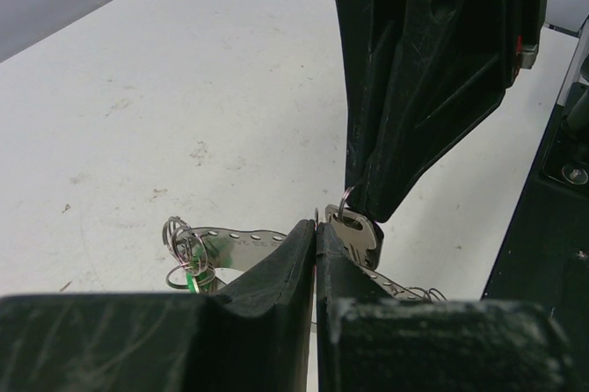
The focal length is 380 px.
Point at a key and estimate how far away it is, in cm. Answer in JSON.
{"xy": [358, 231], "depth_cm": 15.0}
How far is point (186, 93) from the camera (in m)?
0.52
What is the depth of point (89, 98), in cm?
50.6
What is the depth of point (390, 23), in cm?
13.6
